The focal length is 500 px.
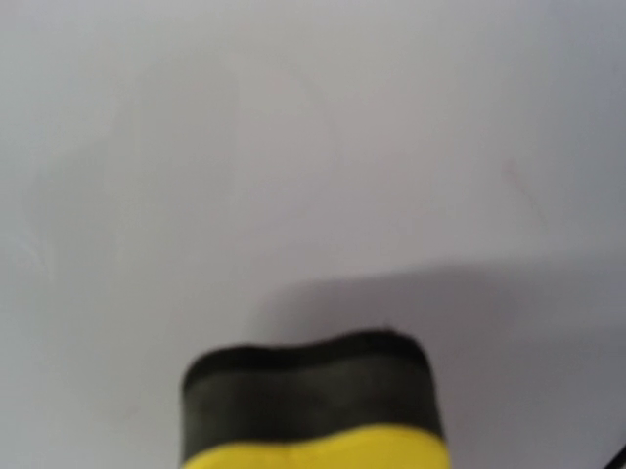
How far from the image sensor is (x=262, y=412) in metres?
0.06

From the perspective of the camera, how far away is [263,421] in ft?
0.19

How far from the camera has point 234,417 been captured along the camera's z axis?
59mm

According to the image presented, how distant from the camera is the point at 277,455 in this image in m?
0.06

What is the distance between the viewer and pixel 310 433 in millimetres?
57
